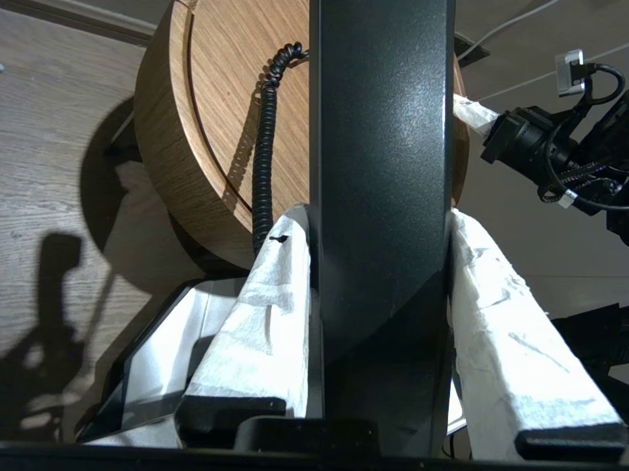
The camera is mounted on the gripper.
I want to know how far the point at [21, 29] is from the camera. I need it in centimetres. ~80.4 centimetres
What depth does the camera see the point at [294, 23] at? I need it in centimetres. ~46.9 centimetres
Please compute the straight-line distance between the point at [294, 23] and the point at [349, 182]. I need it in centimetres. ~43.8 centimetres
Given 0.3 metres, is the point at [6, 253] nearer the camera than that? No
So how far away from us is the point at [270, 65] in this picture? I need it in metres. ~0.443 metres
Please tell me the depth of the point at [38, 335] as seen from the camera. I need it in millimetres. ~809 millimetres
